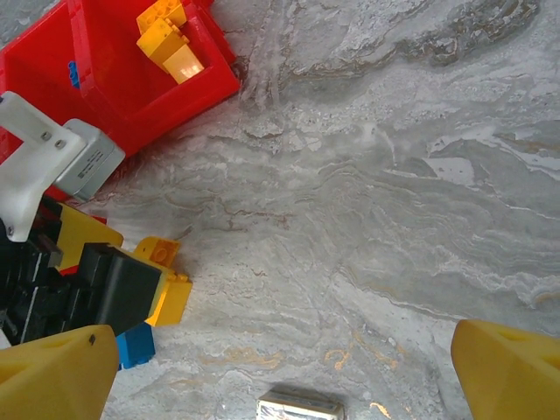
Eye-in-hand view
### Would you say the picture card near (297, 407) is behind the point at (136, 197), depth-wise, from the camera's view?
no

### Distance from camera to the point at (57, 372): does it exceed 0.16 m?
no

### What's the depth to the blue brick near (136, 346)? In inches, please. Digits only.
11.6

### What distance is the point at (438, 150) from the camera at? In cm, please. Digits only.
25.1

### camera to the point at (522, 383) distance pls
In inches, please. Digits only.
2.7

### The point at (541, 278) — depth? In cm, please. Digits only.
21.1

